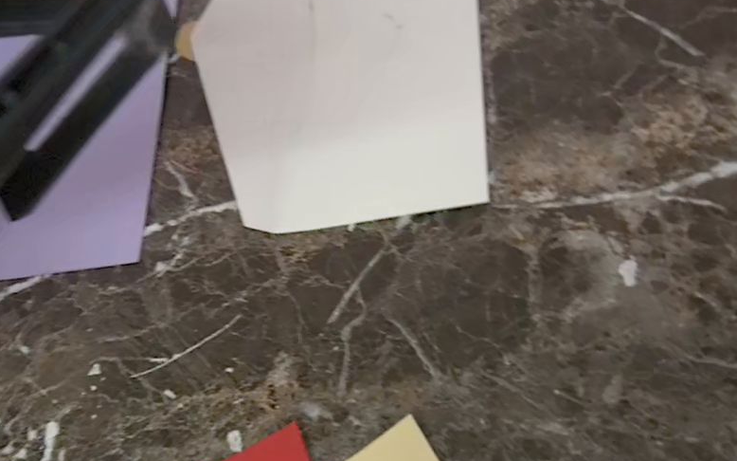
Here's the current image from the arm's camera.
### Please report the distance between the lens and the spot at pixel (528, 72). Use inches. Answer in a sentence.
From where the picture was taken, the spot at pixel (528, 72) is about 13.4 in away.

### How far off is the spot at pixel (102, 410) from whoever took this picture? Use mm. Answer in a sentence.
The distance between the lens and the spot at pixel (102, 410) is 318 mm.

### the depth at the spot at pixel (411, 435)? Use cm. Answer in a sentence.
Relative to the camera, the spot at pixel (411, 435) sits at a depth of 26.9 cm.

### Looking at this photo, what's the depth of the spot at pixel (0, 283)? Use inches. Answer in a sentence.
From the lens, the spot at pixel (0, 283) is about 14.8 in away.

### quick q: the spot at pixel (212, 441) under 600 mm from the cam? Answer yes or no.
yes

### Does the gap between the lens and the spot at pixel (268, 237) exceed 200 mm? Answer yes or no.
yes

